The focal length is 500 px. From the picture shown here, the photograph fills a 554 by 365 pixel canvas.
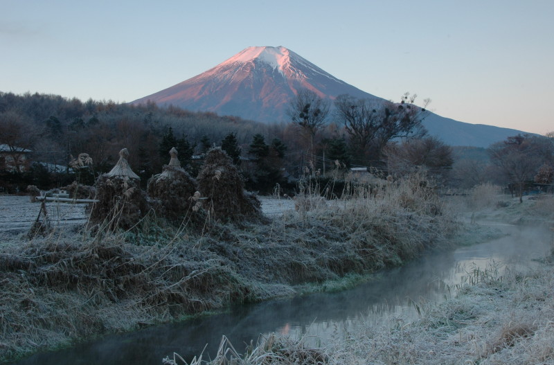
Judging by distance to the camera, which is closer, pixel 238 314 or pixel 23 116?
pixel 238 314

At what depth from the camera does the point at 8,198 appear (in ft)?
75.8

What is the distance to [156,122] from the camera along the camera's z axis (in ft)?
151

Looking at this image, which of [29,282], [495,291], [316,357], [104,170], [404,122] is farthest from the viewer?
[404,122]

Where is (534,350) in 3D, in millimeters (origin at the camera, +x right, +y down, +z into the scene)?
(2361, 1544, 4582)

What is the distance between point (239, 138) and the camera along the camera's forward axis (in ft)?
159

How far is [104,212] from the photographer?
9.59m

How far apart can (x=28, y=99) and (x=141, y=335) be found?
55.3m

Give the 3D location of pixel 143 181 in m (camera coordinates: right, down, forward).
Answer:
(-7.43, -0.08, 27.70)

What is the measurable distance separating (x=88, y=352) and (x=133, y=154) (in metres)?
27.4

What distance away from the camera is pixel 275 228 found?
1168 cm

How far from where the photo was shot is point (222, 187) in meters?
11.8

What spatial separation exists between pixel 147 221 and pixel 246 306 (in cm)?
261

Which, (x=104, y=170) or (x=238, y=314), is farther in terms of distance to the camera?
(x=104, y=170)

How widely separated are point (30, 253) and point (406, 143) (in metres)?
35.1

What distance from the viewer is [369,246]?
13055mm

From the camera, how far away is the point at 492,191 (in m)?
29.7

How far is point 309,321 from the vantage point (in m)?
8.20

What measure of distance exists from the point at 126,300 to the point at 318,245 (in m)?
5.33

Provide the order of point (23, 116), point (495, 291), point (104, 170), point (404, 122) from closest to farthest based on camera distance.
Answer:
1. point (495, 291)
2. point (104, 170)
3. point (23, 116)
4. point (404, 122)

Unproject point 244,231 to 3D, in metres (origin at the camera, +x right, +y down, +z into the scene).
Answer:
(-0.73, 1.11, 11.25)

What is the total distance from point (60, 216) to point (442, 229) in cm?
1204

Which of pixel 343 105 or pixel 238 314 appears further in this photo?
pixel 343 105
